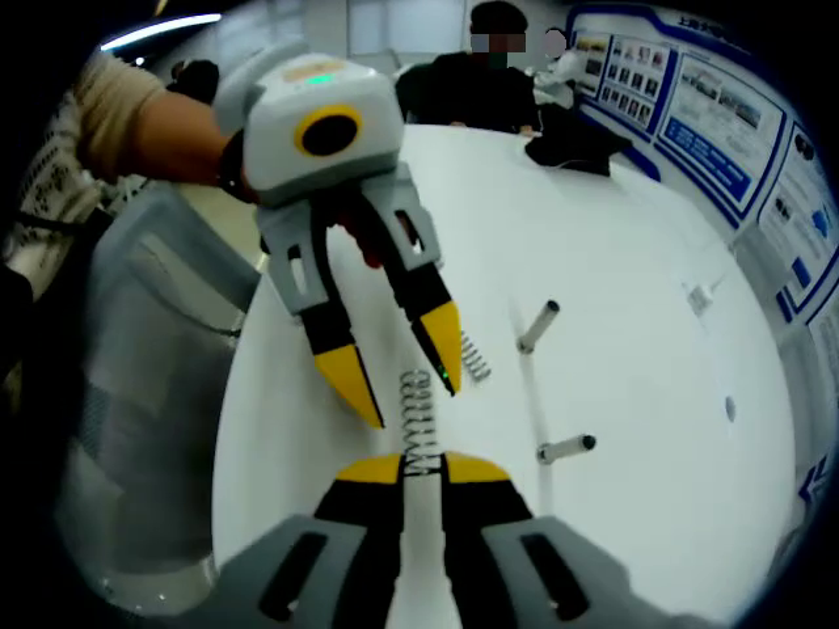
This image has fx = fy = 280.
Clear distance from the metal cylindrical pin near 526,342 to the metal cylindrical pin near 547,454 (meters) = 0.077 m
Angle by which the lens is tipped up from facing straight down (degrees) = 34°
